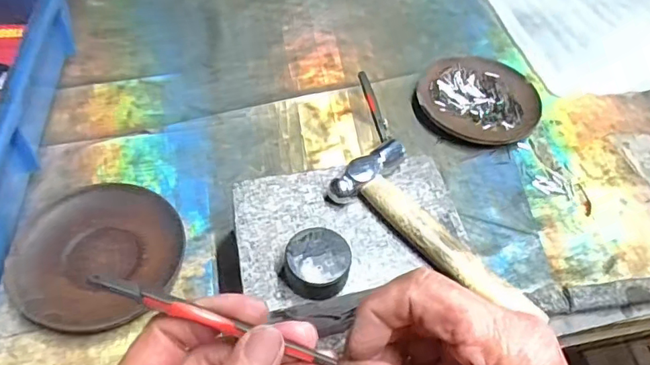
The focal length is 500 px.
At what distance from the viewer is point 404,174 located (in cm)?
35.6

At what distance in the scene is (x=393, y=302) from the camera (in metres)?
0.185

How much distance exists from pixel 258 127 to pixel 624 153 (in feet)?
1.107

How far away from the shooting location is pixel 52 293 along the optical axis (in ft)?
1.099

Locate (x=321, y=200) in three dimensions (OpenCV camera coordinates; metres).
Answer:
(-0.002, 0.012, 0.335)

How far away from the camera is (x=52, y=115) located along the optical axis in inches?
17.69

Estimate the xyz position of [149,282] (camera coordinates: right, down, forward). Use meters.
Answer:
(-0.122, 0.070, 0.349)

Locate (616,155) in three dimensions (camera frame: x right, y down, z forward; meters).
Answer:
(0.267, -0.024, 0.461)

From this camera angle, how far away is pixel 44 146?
42.7 cm

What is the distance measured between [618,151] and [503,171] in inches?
4.66

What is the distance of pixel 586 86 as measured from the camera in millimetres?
522

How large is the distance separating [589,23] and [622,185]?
0.787ft

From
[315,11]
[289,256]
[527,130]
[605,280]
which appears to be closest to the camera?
[289,256]

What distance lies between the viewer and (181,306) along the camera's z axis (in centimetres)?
19.6

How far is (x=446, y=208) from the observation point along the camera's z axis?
339mm

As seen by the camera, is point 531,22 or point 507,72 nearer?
point 507,72

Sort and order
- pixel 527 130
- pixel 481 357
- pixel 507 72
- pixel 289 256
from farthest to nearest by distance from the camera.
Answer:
1. pixel 507 72
2. pixel 527 130
3. pixel 289 256
4. pixel 481 357

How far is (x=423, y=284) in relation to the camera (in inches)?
7.17

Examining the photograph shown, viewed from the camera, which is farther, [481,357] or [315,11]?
[315,11]

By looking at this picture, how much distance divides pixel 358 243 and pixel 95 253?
19.1 cm

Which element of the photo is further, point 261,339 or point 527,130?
point 527,130

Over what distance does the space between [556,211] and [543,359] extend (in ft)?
0.932

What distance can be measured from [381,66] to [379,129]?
0.086m
